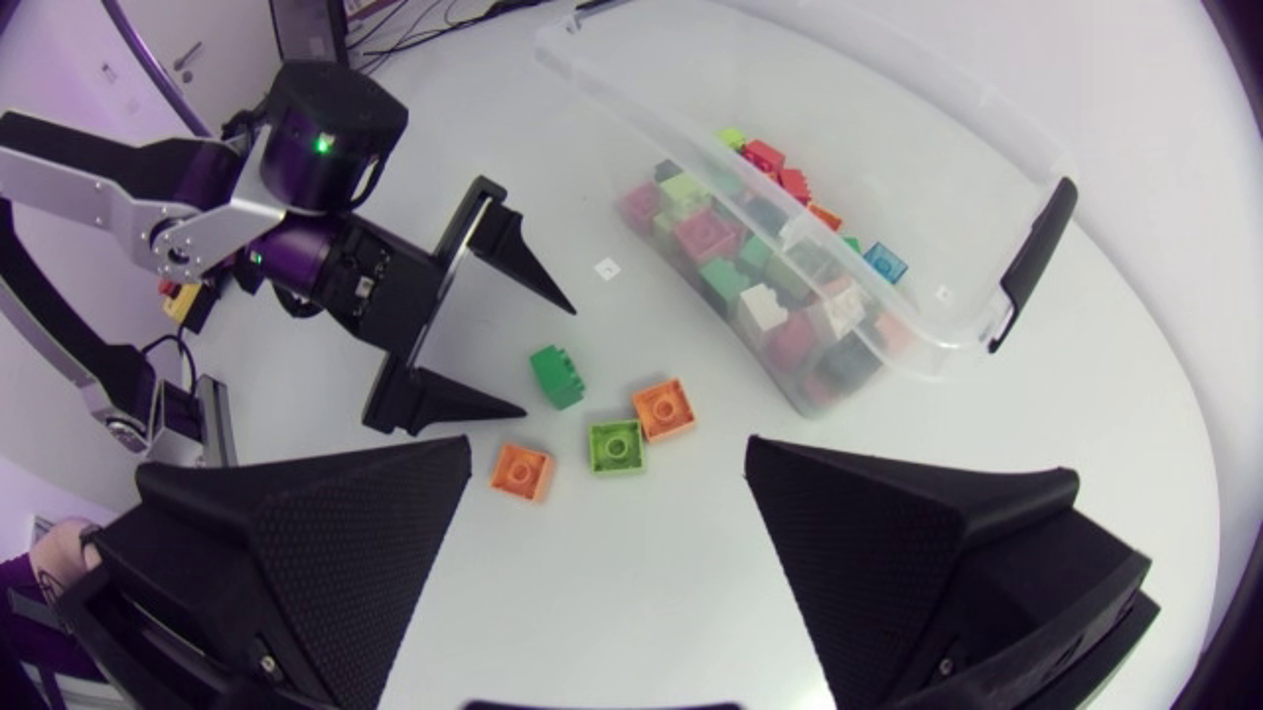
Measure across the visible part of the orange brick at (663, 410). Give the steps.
Actual size ≈ 3.3 cm
Edge pixels: (655, 385), (672, 434)
Apparent size = √((672 − 655)² + (434 − 385)²) = 52 px
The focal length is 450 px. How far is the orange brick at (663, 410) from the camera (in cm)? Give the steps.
Distance from the camera = focal length × actual size ÷ apparent size = 450 × 3.3 ÷ 52 = 28.6 cm
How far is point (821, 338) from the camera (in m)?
0.186
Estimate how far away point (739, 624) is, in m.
0.221
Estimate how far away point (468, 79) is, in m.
0.560
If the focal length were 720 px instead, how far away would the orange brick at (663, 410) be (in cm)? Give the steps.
Distance from the camera = focal length × actual size ÷ apparent size = 720 × 3.3 ÷ 52 = 45.7 cm
